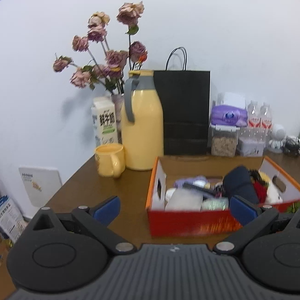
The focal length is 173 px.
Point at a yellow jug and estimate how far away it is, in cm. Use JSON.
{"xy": [142, 124], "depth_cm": 49.7}
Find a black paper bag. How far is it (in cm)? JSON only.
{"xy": [186, 110], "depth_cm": 62.6}
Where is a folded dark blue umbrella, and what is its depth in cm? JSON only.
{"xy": [241, 184], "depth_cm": 33.2}
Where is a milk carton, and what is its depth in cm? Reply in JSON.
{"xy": [105, 122], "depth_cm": 57.5}
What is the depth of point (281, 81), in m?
0.663
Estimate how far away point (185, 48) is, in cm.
63.4
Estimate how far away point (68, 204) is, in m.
0.362
